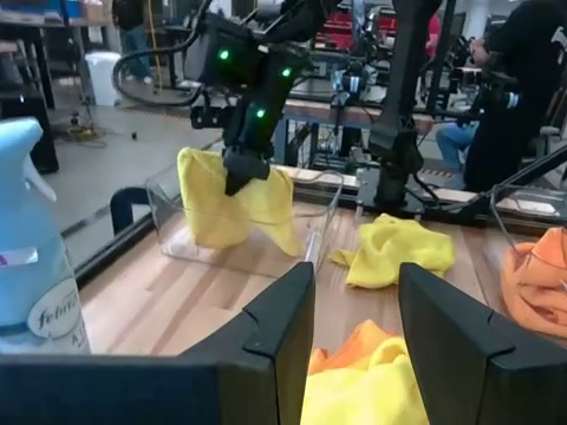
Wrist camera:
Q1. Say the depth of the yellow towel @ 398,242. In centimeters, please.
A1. I'd estimate 53.9 cm.

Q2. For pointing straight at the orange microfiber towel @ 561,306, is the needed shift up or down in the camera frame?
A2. Down, in the image.

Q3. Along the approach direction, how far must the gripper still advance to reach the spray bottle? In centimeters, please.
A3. Estimated 9.5 cm.

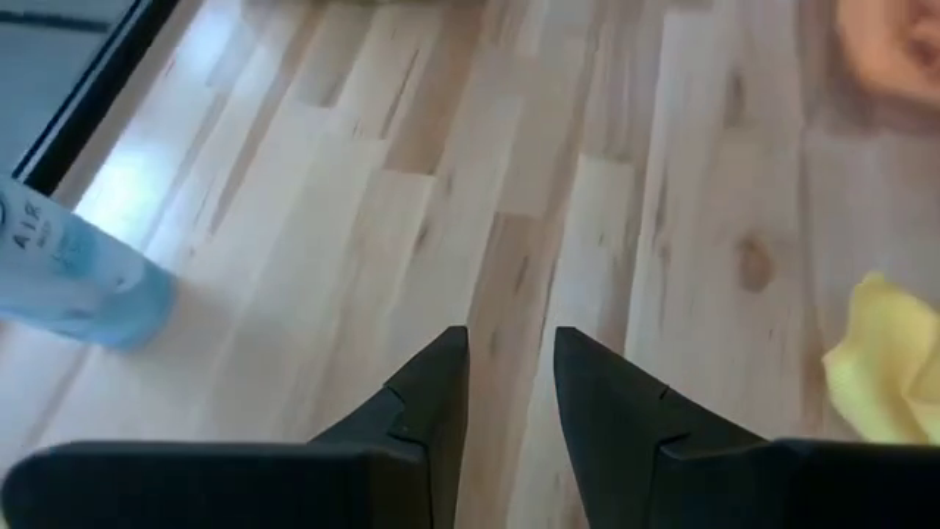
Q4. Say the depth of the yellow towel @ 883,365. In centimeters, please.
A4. I'd estimate 21.1 cm.

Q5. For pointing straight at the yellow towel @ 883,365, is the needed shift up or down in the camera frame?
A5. Down, in the image.

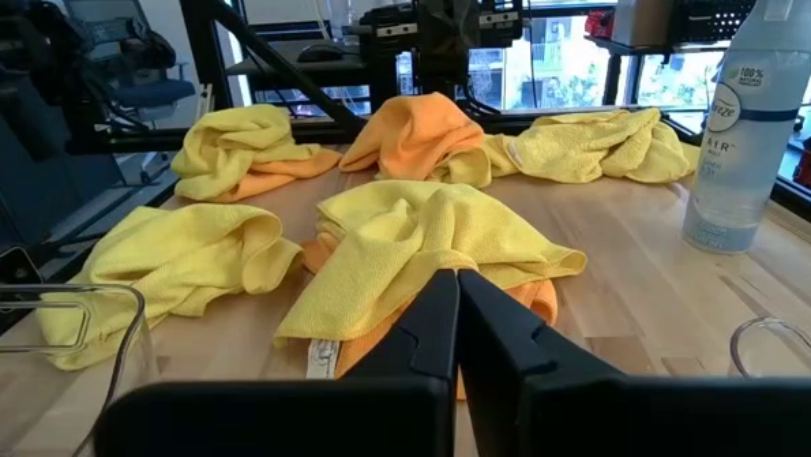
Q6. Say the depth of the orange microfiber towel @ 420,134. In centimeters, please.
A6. I'd estimate 54.1 cm.

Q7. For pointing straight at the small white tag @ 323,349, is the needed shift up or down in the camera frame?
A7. Down, in the image.

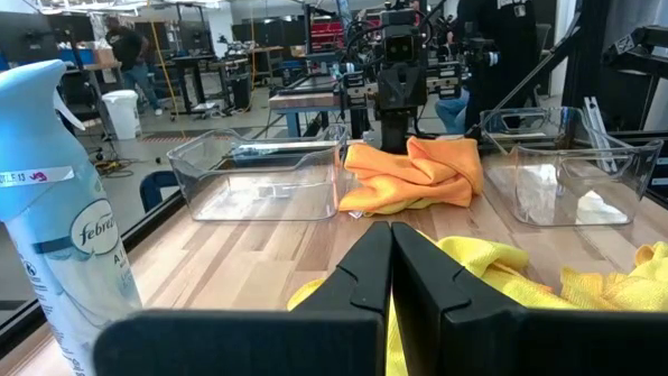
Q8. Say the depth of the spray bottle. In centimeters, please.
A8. I'd estimate 23.7 cm.

